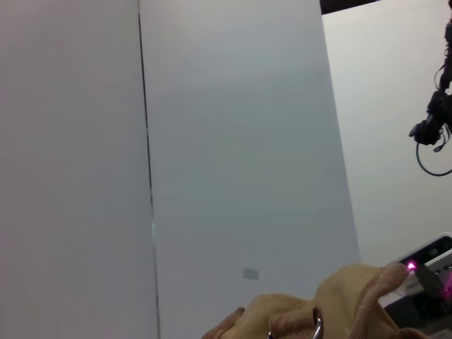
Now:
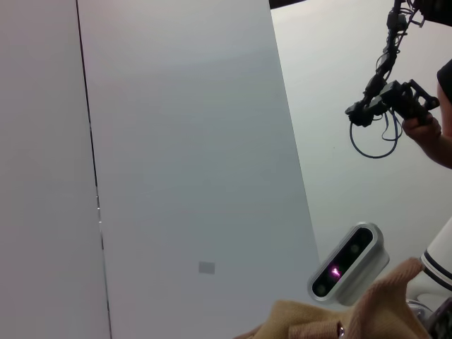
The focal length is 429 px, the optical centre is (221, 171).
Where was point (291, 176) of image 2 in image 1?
[338, 188]
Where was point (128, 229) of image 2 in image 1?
[179, 232]
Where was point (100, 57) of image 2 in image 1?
[158, 69]
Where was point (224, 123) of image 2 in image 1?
[274, 134]
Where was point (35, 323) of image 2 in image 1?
[95, 316]
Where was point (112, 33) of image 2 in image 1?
[170, 47]
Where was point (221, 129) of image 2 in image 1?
[270, 140]
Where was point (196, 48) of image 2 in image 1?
[249, 61]
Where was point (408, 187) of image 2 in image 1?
out of view
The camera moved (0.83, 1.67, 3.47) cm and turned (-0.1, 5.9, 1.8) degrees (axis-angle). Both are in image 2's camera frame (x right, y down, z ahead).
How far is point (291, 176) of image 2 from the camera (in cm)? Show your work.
In image 1: (338, 188)
Lens distortion: small
Corrected for the turn = (338, 188) rotated by (0.1, -5.9, -1.8) degrees = (292, 184)
Shift in y = 184 - 176 = 8 px, too small to triangulate
Depth ~ 82.9 cm
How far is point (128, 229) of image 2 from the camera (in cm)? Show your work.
In image 1: (179, 232)
Lens distortion: small
Corrected for the turn = (179, 232) rotated by (0.1, -5.9, -1.8) degrees = (136, 234)
Shift in x = 136 - 128 = 8 px, too small to triangulate
Depth ~ 86.3 cm
